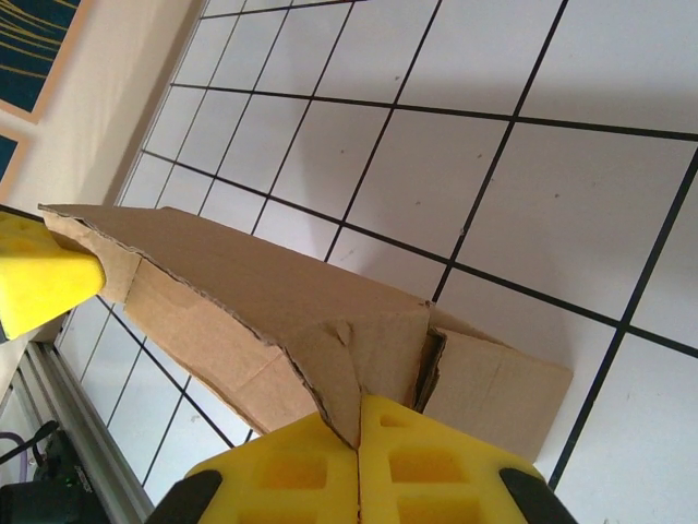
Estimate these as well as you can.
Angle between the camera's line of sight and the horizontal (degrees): 50
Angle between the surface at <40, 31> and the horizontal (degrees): 89
